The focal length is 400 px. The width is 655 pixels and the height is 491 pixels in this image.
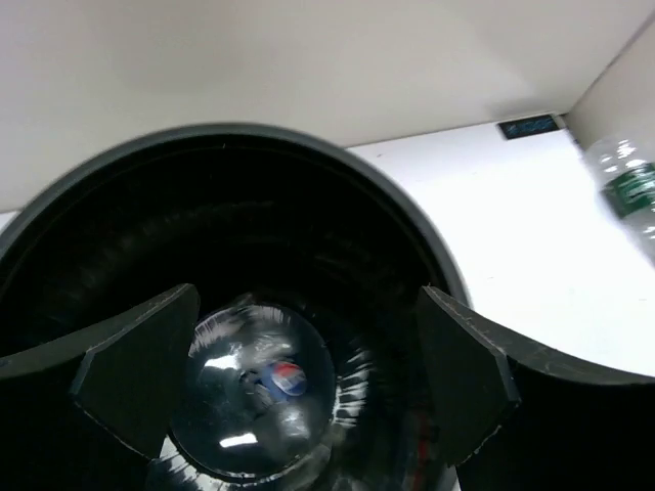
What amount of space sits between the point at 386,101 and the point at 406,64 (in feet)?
0.18

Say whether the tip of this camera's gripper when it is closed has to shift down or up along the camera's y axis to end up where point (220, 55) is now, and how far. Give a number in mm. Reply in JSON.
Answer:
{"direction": "up", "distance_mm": 205}

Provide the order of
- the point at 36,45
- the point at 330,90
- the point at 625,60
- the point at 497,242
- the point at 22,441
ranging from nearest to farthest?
the point at 22,441 → the point at 36,45 → the point at 330,90 → the point at 497,242 → the point at 625,60

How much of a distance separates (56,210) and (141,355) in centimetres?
17.8

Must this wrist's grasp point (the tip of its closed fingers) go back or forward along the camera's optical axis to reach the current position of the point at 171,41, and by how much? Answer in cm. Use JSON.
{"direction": "forward", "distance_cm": 21.1}

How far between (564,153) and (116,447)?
67.5 centimetres

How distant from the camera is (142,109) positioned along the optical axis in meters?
0.42

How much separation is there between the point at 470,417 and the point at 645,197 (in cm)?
61.6

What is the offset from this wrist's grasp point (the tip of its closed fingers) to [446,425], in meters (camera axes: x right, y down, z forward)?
(0.042, 0.034, -0.035)

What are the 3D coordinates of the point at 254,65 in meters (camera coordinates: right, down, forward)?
(-0.067, -0.188, 0.410)

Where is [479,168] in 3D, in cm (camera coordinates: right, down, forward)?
(22.6, -11.5, 56.6)

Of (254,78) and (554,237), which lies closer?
(254,78)

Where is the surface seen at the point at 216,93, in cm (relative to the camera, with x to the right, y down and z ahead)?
(-11.0, -16.6, 42.6)

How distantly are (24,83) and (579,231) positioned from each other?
65.8 centimetres

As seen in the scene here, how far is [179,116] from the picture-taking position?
439mm

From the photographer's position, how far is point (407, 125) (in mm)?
568

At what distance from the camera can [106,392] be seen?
0.09 meters

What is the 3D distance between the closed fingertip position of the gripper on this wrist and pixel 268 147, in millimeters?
154

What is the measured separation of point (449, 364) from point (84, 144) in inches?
18.24

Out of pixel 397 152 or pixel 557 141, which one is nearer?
pixel 397 152

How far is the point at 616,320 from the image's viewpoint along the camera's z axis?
496mm

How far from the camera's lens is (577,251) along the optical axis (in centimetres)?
52.9

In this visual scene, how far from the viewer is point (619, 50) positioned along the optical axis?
55.1 centimetres

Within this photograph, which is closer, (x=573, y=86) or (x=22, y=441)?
(x=22, y=441)

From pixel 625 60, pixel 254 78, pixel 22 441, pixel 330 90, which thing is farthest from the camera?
pixel 625 60

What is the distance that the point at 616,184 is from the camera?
22.28 inches

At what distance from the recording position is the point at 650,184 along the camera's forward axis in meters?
0.55
